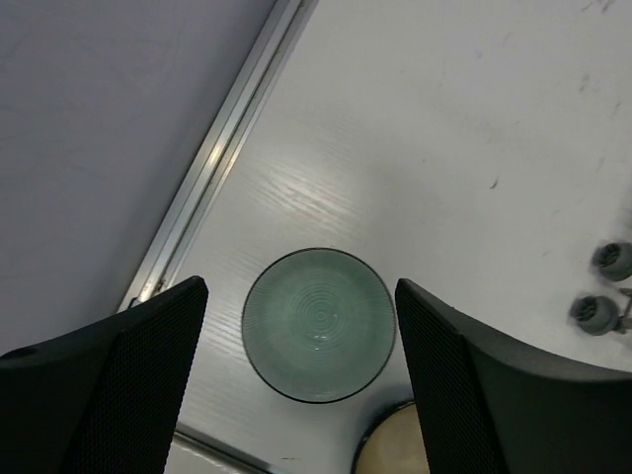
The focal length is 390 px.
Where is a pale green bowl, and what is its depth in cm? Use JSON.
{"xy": [319, 318], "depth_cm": 32.6}
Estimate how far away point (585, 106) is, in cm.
36.3
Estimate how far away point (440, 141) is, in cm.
35.3
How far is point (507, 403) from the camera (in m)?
0.064
